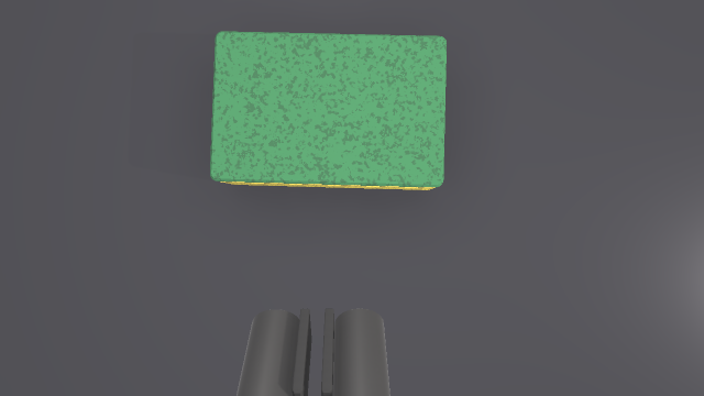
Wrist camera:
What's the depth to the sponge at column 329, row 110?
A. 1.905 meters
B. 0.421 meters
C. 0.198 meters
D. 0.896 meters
C. 0.198 meters

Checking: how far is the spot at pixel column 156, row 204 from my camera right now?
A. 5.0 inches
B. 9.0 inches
B. 9.0 inches

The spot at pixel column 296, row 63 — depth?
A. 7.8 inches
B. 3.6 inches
A. 7.8 inches

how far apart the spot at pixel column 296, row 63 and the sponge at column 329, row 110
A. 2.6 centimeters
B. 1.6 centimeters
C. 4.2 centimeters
A. 2.6 centimeters

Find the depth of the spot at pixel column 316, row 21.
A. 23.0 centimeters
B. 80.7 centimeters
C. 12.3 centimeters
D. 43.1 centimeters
A. 23.0 centimeters

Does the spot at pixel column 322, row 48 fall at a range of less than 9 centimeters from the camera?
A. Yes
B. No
B. No

